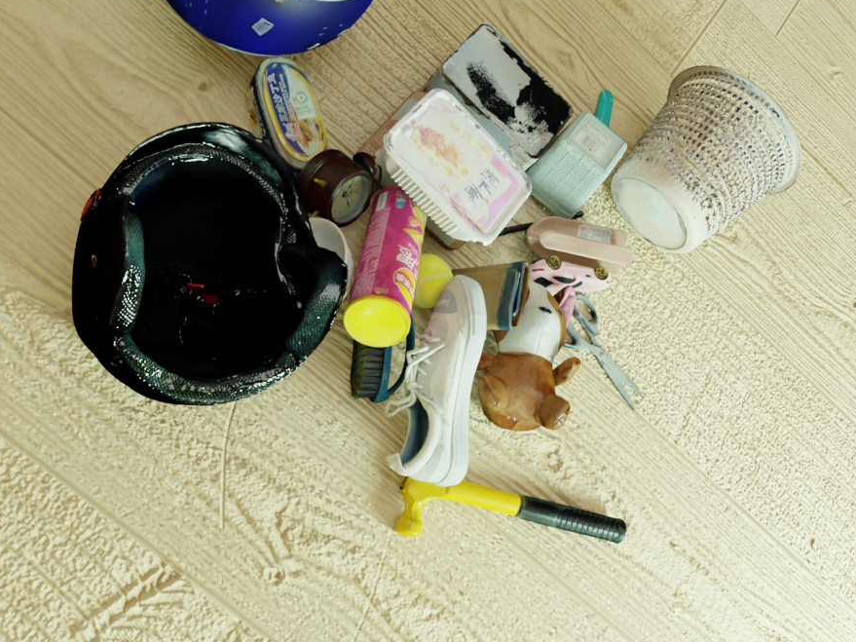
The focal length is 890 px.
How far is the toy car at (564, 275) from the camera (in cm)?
118.4
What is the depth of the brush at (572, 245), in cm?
119.0
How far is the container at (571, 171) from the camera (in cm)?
119.8
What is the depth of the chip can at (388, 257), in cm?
101.9
